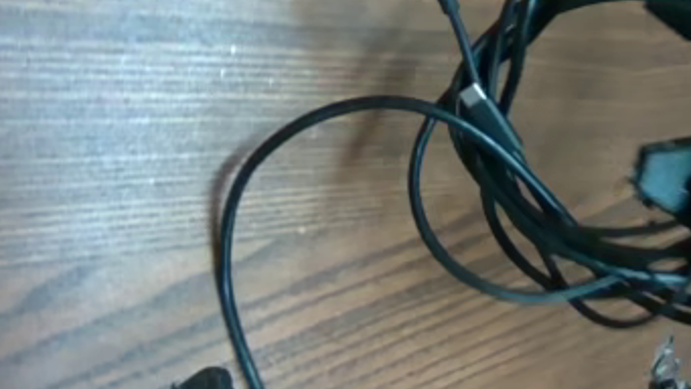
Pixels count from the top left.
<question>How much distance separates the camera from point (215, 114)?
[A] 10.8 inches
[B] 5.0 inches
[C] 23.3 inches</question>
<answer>A</answer>
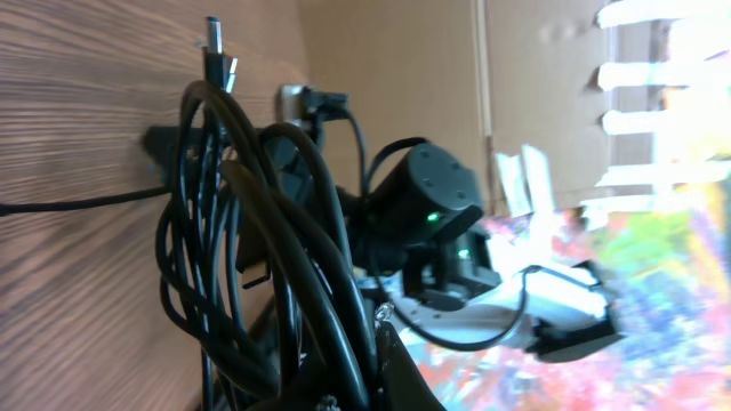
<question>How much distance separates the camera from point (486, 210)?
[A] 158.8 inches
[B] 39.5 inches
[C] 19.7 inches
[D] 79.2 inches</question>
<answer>B</answer>
